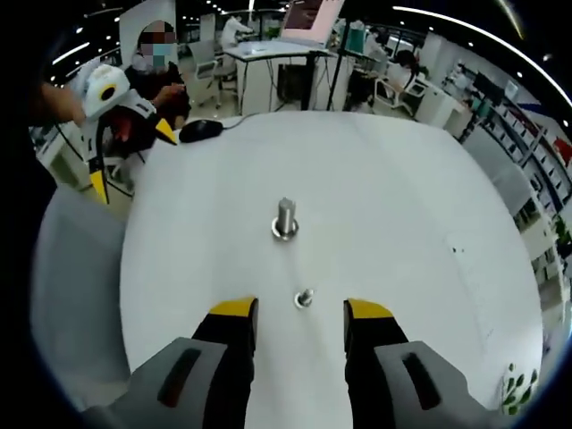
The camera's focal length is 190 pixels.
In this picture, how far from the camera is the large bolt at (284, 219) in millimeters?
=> 219 millimetres
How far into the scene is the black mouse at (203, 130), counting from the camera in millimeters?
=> 355 millimetres
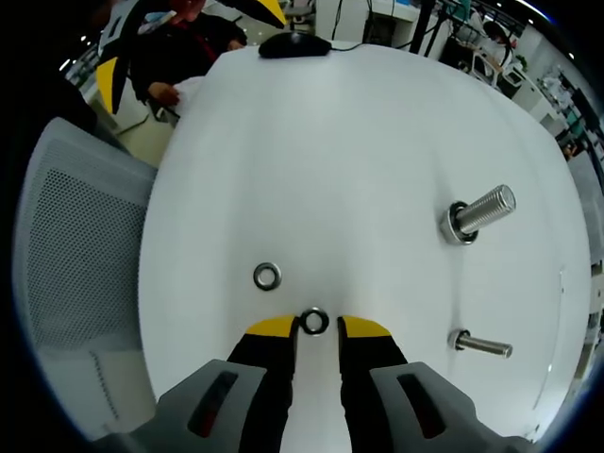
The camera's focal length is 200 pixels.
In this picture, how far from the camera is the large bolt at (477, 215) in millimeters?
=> 97 millimetres
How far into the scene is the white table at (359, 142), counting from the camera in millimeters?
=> 159 millimetres
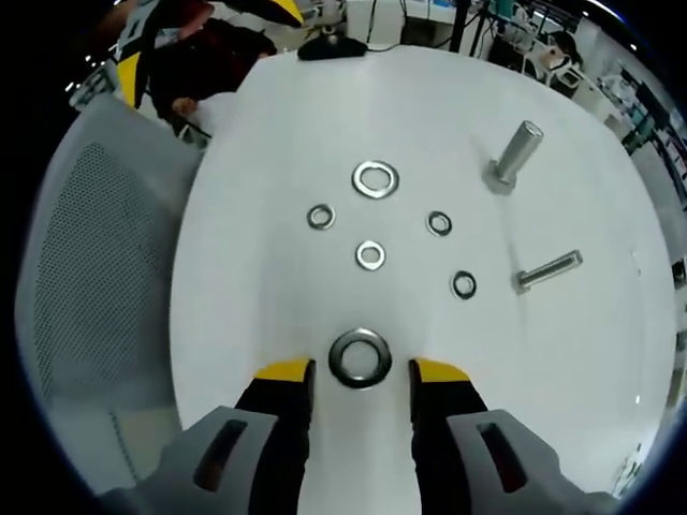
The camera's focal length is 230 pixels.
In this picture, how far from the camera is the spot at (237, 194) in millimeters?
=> 161 millimetres
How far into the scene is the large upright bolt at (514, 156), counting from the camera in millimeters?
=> 120 millimetres
